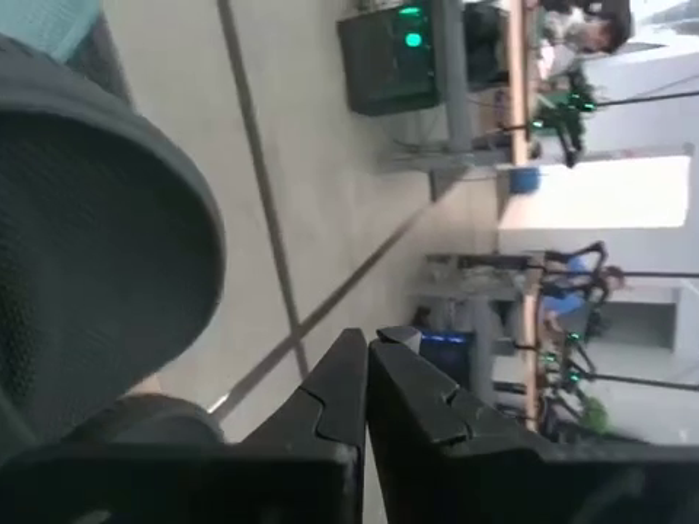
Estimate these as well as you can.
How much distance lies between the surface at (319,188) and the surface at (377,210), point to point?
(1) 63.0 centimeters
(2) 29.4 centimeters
1

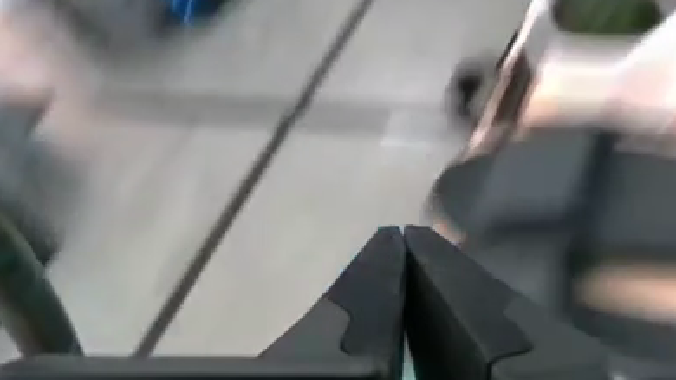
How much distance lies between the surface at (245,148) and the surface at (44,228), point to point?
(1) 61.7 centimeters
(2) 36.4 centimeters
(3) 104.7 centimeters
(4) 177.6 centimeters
3

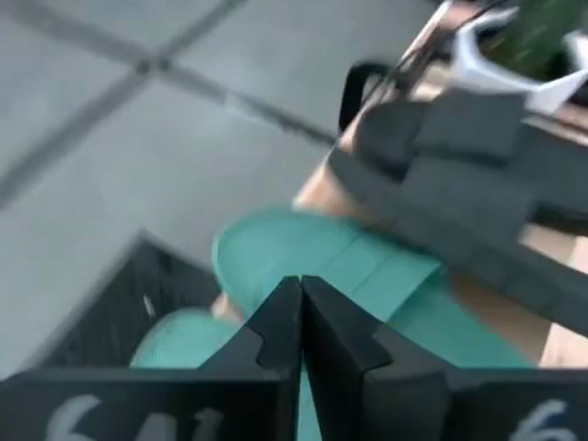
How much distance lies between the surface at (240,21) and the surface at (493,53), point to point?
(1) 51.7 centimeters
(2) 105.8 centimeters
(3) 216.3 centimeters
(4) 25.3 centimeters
3

